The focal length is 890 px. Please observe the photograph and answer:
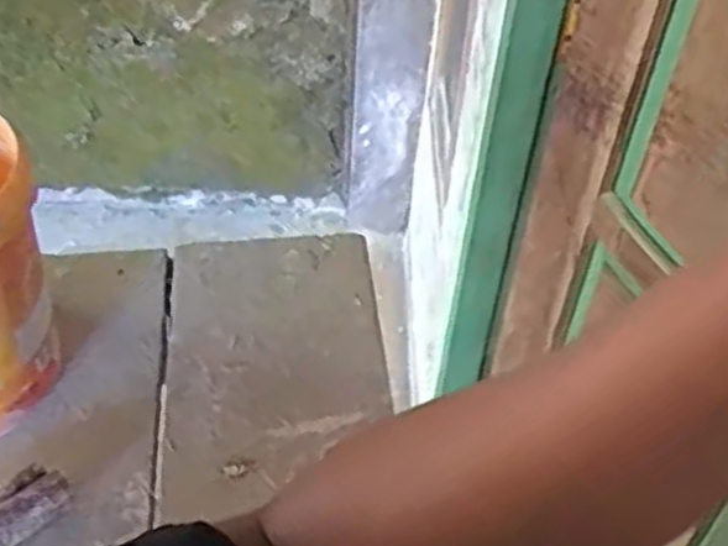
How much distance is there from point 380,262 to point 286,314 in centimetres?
167.7

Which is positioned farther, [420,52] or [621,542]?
[420,52]

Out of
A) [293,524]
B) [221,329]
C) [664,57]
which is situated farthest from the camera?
[664,57]

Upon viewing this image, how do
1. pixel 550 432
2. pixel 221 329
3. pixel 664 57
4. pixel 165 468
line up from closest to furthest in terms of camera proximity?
pixel 550 432 → pixel 165 468 → pixel 221 329 → pixel 664 57

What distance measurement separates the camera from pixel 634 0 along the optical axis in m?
1.024

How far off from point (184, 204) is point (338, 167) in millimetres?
405

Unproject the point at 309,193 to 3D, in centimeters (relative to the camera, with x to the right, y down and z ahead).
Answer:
(-13.9, -20.1, 224.9)

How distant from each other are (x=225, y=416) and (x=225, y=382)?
1.14 inches

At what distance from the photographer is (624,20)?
1046mm

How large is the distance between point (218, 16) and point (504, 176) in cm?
83.8

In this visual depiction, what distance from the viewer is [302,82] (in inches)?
80.48

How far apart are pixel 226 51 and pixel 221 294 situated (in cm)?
143.7

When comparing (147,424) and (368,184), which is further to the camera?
(368,184)

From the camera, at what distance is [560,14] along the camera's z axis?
1146mm

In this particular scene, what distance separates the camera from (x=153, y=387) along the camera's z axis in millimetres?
553

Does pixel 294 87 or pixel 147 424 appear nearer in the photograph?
pixel 147 424

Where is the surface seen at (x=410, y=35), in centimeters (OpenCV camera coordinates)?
(9.7, -49.7, 187.7)

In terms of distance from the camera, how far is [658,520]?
0.868 ft

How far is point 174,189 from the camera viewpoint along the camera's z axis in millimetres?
2201

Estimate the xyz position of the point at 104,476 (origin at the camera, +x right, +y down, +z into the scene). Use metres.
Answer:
(-0.149, 0.117, 0.502)

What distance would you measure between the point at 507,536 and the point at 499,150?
1.103 metres

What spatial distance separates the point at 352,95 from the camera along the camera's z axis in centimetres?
202.7

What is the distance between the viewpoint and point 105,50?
1862 mm
